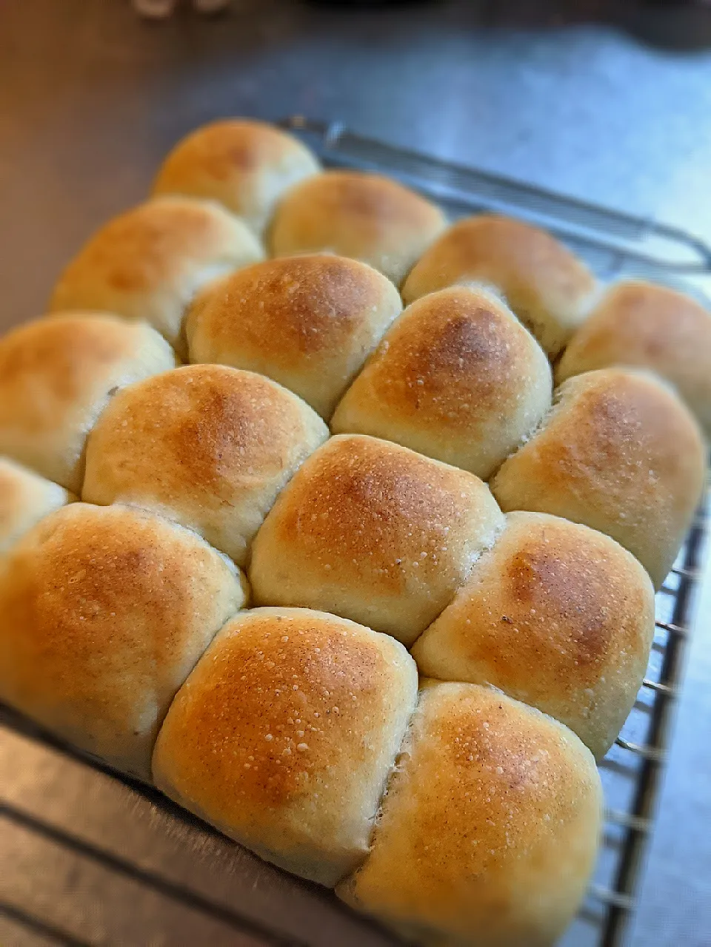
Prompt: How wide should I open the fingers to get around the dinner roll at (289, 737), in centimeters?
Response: 5.8cm

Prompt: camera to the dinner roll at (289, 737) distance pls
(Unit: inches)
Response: 9.8in

